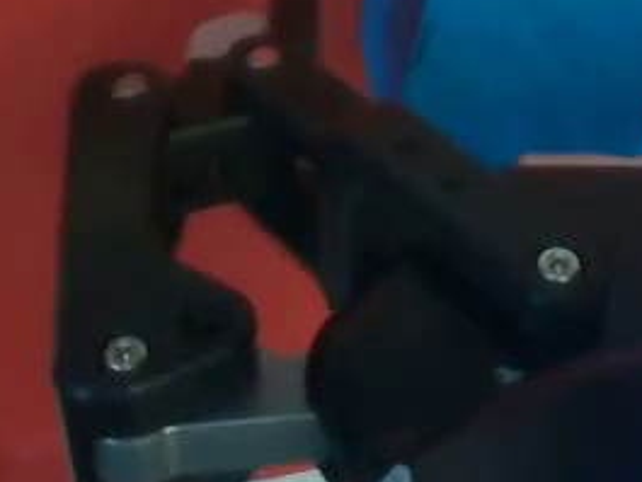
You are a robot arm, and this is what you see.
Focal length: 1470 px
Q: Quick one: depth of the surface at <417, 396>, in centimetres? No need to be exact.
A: 14 cm
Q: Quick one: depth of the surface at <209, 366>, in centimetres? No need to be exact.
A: 15 cm
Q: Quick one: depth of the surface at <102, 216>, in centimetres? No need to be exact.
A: 16 cm
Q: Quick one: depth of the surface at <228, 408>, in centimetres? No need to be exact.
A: 15 cm
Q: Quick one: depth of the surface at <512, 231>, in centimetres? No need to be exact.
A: 14 cm
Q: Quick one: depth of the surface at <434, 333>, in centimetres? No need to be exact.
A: 14 cm
